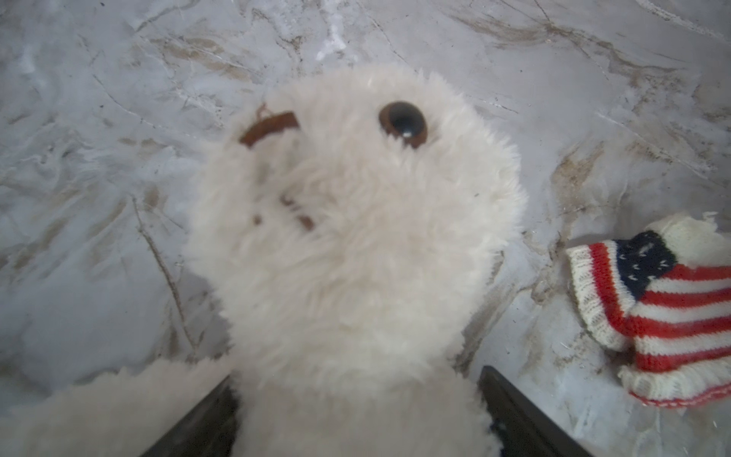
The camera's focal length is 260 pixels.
Q: What tool-frame translation puts the tip on the small white teddy bear?
A. 0 mm left, 62 mm up, 4 mm forward
B. 0 mm left, 62 mm down, 4 mm forward
A: A.
